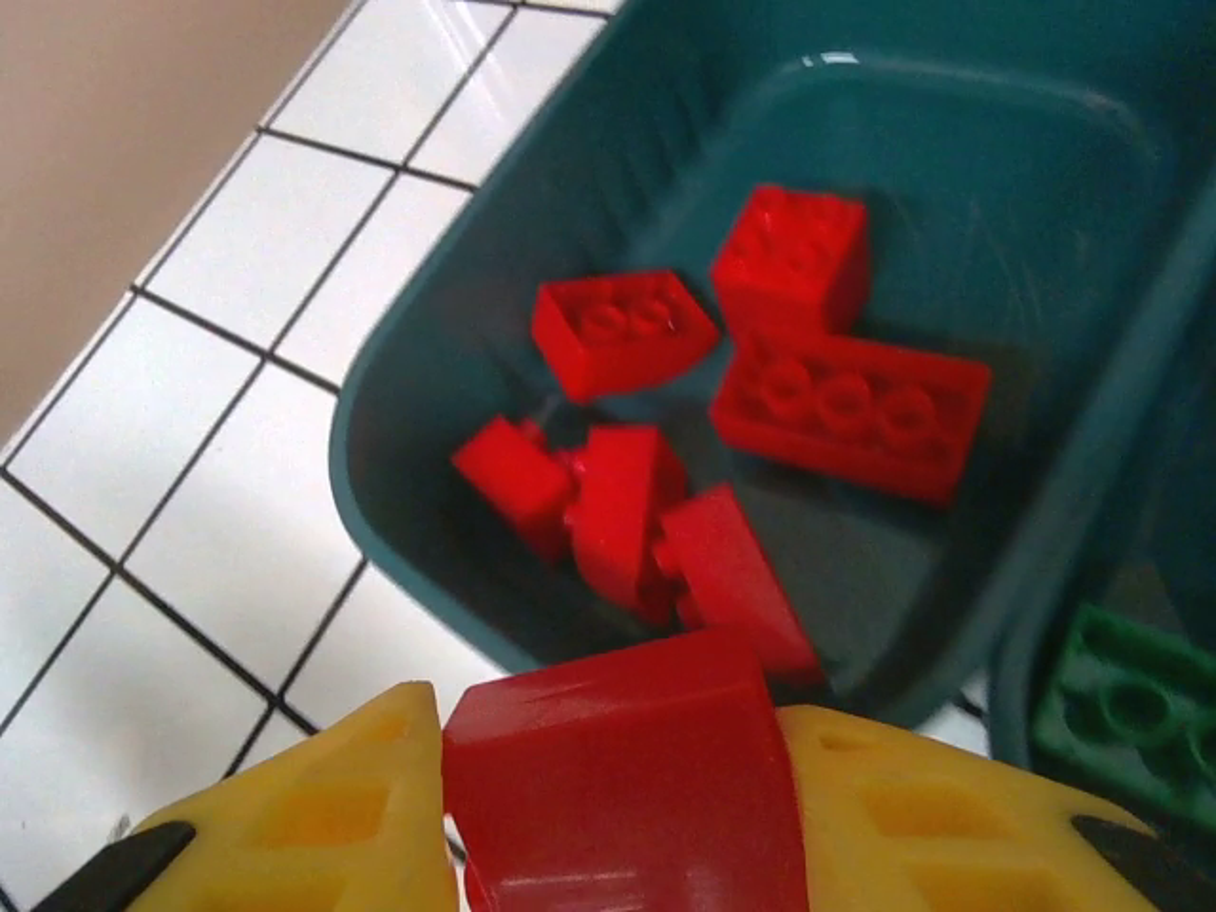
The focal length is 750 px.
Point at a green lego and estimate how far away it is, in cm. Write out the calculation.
Pixel: (1125, 717)
Opposite edges: (1117, 792), (1179, 638)
Span in the image = sqrt((1179 - 1117)^2 + (792 - 638)^2) = 166 px
Real span ≈ 3.3 cm
Depth = focal length * real span / span in the image = 750 * 3.3 / 166 = 14.9 cm
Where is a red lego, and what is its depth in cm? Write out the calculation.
Pixel: (618, 779)
Opposite edges: (443, 771), (791, 771)
Span in the image = 791 - 443 = 348 px
Real span ≈ 3.4 cm
Depth = focal length * real span / span in the image = 750 * 3.4 / 348 = 7.3 cm
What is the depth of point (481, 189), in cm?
21.2
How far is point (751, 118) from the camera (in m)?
0.269
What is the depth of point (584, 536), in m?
0.192
